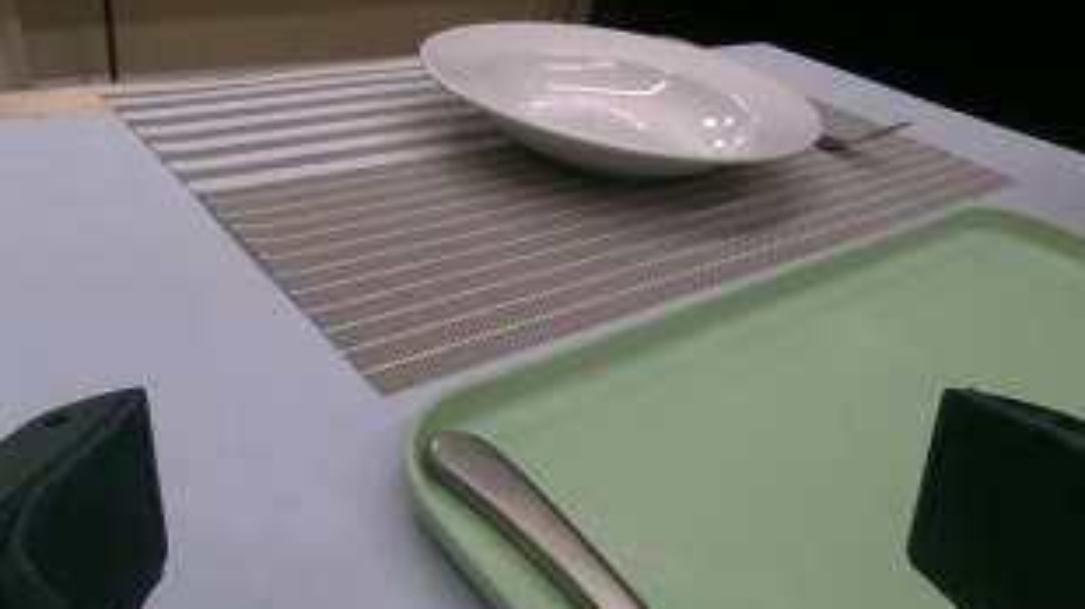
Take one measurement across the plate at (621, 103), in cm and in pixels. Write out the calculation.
Real size ≈ 19.6 cm
Opposite edges: (428, 72), (818, 137)
Size in pixels = √((818 - 428)² + (137 - 72)²) = 395 px
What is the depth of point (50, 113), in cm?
38.7
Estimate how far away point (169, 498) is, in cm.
19.4
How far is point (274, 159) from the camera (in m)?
0.359
